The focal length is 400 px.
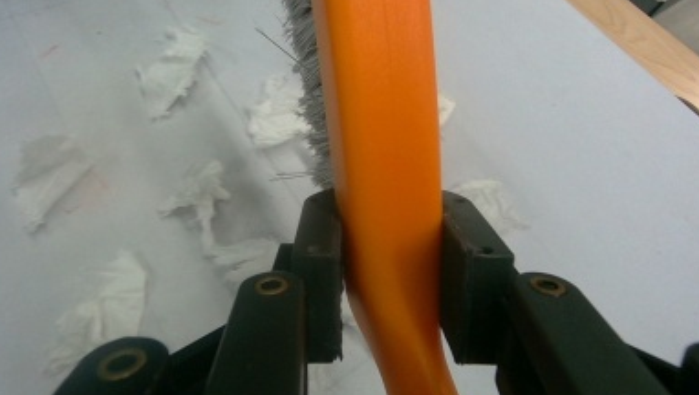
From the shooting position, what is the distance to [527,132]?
0.885 ft

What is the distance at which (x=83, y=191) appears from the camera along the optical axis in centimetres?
21.1

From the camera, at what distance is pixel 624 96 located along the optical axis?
0.298 meters

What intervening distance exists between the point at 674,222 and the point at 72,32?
1.349 ft

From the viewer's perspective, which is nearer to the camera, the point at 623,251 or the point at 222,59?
the point at 623,251

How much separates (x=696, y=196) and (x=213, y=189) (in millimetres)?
312

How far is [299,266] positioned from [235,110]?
194 millimetres

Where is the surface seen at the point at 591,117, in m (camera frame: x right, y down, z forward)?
(0.173, -0.057, 0.284)

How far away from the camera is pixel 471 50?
0.298 metres

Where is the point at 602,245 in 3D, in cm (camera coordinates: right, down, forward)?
(15.3, 2.9, 23.9)

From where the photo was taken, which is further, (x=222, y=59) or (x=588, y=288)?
(x=222, y=59)

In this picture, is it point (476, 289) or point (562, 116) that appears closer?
point (476, 289)

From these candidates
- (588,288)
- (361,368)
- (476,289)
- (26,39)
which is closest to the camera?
(476,289)

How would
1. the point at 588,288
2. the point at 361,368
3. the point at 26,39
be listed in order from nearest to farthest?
the point at 361,368
the point at 588,288
the point at 26,39

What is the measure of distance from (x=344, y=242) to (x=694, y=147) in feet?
1.044

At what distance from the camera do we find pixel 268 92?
0.251 m

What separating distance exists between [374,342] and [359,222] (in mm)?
30

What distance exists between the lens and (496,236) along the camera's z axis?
0.268 feet

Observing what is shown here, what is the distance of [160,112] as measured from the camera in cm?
23.9

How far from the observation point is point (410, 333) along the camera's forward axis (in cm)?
9.0

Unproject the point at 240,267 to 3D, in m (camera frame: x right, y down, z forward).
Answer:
(-0.054, 0.035, 0.197)

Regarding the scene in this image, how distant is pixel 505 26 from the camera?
314 mm

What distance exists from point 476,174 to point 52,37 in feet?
0.944
